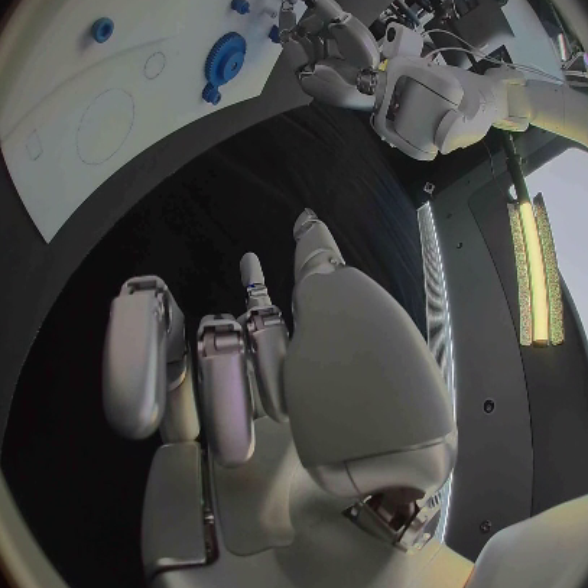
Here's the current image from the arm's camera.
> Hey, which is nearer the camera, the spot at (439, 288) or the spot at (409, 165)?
The spot at (439, 288)
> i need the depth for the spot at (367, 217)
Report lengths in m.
1.23 m
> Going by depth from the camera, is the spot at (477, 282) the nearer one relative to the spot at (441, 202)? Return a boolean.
True
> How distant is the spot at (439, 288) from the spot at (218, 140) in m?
1.88 m
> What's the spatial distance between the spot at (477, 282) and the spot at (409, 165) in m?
1.74 m
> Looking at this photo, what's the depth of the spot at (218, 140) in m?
0.34 m
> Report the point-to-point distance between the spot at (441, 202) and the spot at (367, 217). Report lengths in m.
1.77 m
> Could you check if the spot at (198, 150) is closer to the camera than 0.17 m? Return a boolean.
False
